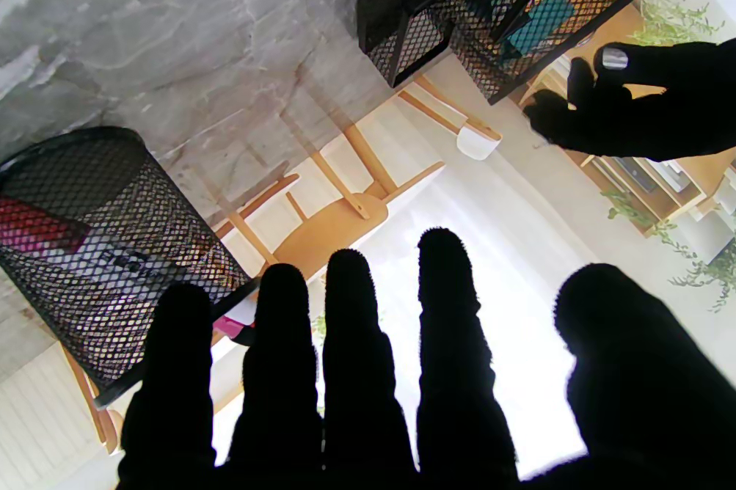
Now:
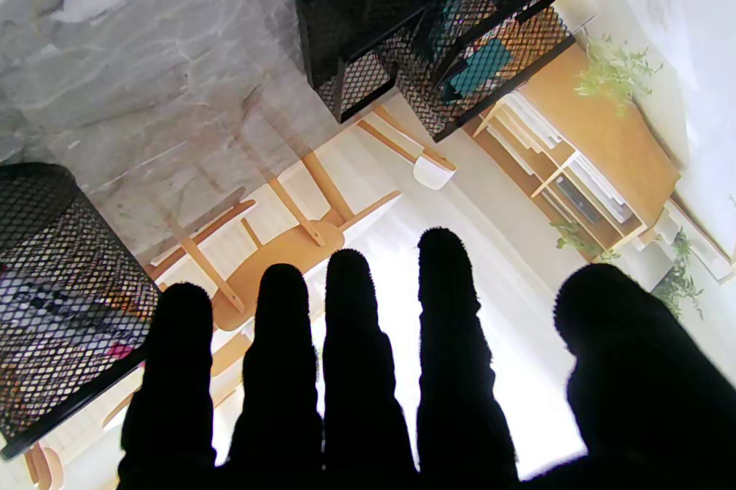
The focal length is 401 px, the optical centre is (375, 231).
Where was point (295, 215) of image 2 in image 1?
[338, 188]
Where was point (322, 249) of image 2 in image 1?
[366, 222]
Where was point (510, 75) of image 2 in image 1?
[573, 29]
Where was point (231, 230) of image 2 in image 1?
[276, 204]
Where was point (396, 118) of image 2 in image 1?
[438, 87]
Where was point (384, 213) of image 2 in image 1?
[427, 184]
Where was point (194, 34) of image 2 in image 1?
out of view
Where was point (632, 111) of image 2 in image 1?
hidden
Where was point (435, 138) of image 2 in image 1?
[490, 100]
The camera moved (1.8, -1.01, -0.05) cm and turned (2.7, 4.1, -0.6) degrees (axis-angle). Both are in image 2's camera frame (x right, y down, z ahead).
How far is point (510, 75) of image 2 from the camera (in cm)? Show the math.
Same point in image 1: (573, 29)
Lens distortion: small
Corrected for the turn = (573, 29) rotated by (-2.7, -4.1, 0.6) degrees = (537, 60)
Parallax in x = 537 - 510 = 27 px
Pixels from centre = 537 - 375 = 162 px
Depth = (focal length * move right - pixels from centre * move ahead) / parallax = (401 * 1.8 - 162 * (-0.05)) / 27 = (721.8 - (-8.1)) / 27 = 729.9 / 27 = 27.0 cm
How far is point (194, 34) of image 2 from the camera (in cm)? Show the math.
Same point in image 1: out of view, so can't triangulate
Depth by eye ~ 17.0 cm
